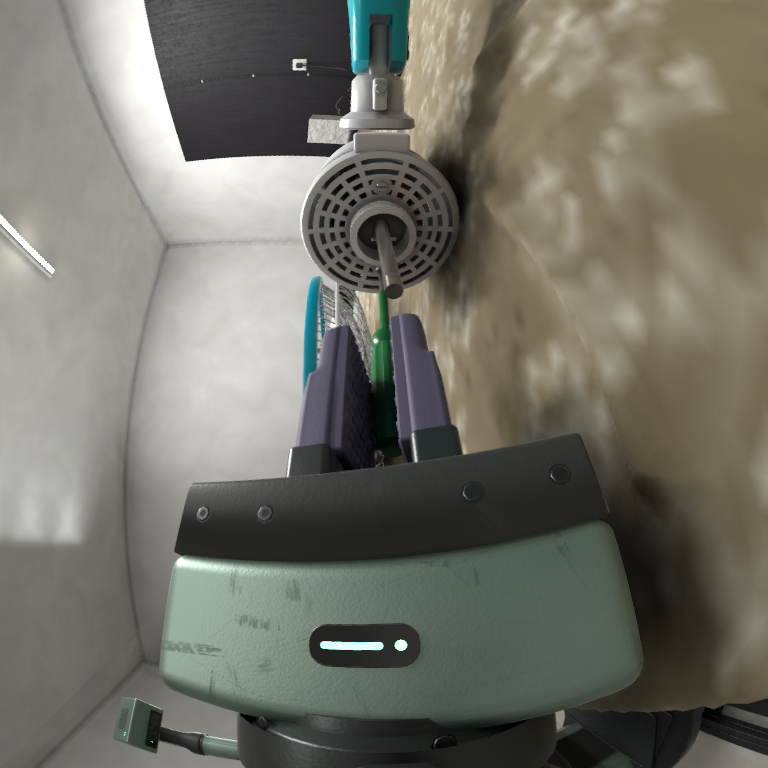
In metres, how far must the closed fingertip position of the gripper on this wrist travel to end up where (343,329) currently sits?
0.021

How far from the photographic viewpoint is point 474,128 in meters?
0.166

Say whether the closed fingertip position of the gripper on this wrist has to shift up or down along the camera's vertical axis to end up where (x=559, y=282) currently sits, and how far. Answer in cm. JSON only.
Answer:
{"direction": "up", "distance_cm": 2.2}

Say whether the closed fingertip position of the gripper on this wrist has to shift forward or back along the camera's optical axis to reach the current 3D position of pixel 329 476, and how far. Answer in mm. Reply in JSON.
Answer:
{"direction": "back", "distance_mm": 62}

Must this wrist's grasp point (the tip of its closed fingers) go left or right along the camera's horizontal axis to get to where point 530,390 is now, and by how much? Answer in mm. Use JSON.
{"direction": "right", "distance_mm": 60}

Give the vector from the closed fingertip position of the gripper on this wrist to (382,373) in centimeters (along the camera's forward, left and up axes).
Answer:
(0.7, -0.1, -0.6)

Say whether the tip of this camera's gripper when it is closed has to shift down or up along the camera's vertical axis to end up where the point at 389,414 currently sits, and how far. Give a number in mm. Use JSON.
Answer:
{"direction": "down", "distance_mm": 21}

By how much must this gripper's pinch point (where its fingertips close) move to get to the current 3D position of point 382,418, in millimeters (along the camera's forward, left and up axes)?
(-9, -1, -23)

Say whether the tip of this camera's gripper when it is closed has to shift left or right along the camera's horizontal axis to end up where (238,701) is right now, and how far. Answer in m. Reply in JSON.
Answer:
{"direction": "left", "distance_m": 0.025}

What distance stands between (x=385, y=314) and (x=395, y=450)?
0.082 m

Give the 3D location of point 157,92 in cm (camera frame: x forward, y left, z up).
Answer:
(127.7, 151.9, 195.5)

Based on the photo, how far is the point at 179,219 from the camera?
8.530 ft

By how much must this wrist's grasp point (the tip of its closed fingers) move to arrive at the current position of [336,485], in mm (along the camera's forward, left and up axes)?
(-63, 9, -31)

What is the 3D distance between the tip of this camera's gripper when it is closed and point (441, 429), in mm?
59

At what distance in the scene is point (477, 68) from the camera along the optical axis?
0.469 feet

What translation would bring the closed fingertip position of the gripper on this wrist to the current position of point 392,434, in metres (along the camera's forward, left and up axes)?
(-0.015, -0.004, -0.028)

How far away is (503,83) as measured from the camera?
122mm

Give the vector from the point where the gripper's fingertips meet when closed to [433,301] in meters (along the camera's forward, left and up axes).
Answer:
(0.122, -0.039, 0.053)
